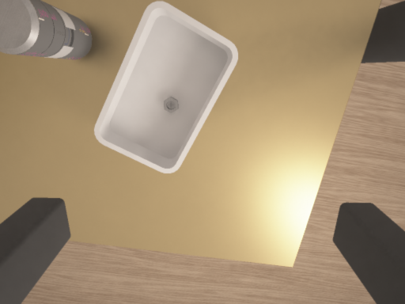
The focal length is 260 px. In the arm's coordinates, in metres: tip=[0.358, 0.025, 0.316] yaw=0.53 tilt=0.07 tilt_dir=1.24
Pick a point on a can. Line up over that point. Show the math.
Can: pixel (42, 31)
Spot straight below the gripper: (193, 110)
Gap right in the picture ≈ -0.133 m
Gap up in the picture ≈ 0.086 m
Picture right, in the arm's axes = (cos(yaw), sin(yaw)) = (cos(0.53), sin(0.53)) = (0.863, 0.506)
Picture up, in the arm's axes = (-sin(yaw), cos(yaw)) = (-0.506, 0.863)
Move = gap right × picture right + gap up × picture up = -0.133 × (0.863, 0.506) + 0.086 × (-0.506, 0.863) = (-0.158, 0.007) m
Target = tip + move = (0.358, 0.025) + (-0.158, 0.007) = (0.200, 0.032) m
Length of the move = √((-0.158)² + 0.007²) = 0.158 m
Already lined up (within 0.02 m)? 0.158 ≥ 0.02, so no
